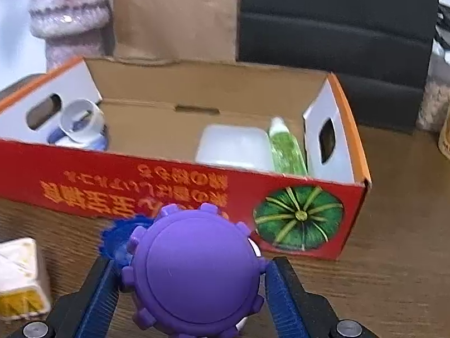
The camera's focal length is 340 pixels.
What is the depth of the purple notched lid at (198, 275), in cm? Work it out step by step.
Actual span ≈ 4.6 cm
Edge pixels: (123, 267), (260, 282)
Apparent span = sqrt((260 - 123)^2 + (282 - 267)^2) = 138 px
Distance = focal length * actual span / apparent span = 340 * 4.6 / 138 = 11.3 cm
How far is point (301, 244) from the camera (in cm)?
22.3
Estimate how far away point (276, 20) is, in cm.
37.8
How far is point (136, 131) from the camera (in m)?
0.388
